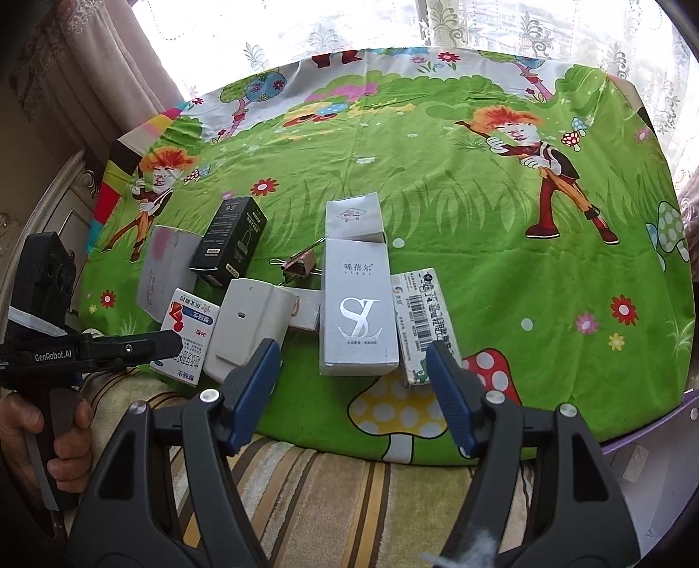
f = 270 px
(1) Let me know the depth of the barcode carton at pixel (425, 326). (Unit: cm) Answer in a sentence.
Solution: The barcode carton at pixel (425, 326) appears at a camera distance of 15.4 cm.
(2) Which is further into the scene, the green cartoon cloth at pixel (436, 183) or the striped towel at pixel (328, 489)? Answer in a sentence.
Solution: Seen from the camera, of the green cartoon cloth at pixel (436, 183) and the striped towel at pixel (328, 489) the further one is the green cartoon cloth.
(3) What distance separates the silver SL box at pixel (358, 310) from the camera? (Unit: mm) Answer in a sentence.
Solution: The camera is separated from the silver SL box at pixel (358, 310) by 154 mm.
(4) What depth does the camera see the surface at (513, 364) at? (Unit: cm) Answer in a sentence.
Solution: Looking through the camera, the surface at (513, 364) is about 15.1 cm away.
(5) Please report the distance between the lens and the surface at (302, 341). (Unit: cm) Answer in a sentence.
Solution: Relative to the camera, the surface at (302, 341) sits at a depth of 19.3 cm.
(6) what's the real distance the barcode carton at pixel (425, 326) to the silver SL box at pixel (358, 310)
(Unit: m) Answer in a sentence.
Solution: A straight line from the barcode carton at pixel (425, 326) to the silver SL box at pixel (358, 310) would be 0.042 m long.
